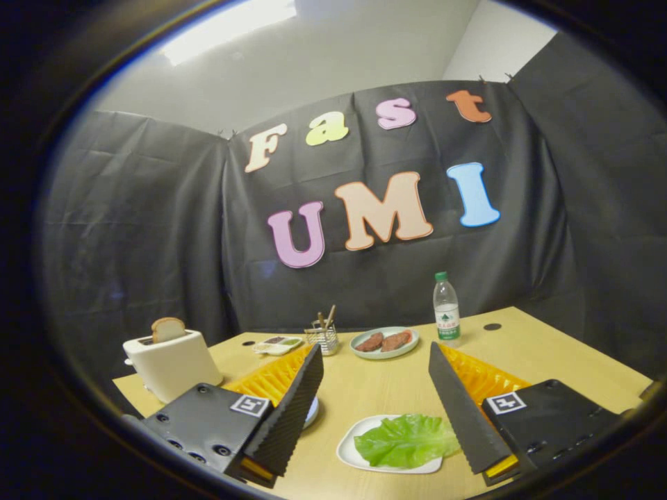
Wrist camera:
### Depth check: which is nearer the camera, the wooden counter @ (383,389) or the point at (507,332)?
The wooden counter @ (383,389).

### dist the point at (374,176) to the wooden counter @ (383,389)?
Roughly 0.967 m.

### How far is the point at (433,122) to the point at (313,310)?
Roughly 1.245 m.

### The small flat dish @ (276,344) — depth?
Roughly 0.805 m.

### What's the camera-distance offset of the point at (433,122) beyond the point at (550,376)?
Roughly 0.691 m.

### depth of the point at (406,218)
Roughly 0.934 m.

